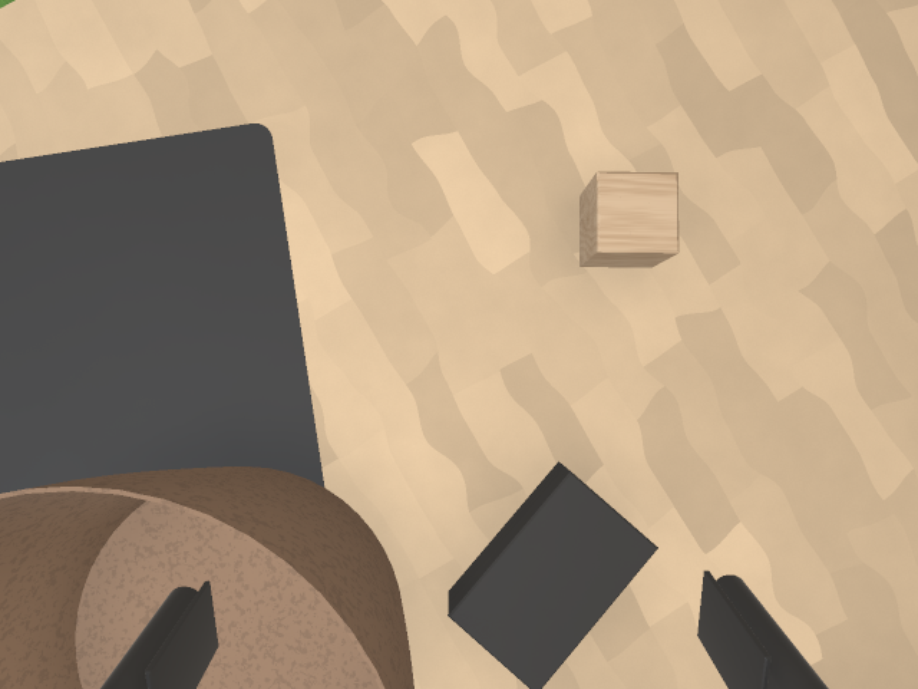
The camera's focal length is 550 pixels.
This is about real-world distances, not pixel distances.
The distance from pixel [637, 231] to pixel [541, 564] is 169 millimetres.
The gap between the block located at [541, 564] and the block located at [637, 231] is 108 millimetres.
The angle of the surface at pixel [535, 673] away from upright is 90 degrees.
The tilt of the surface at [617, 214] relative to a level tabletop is 0 degrees.
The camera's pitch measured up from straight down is 3 degrees.
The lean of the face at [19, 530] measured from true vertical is 7 degrees.
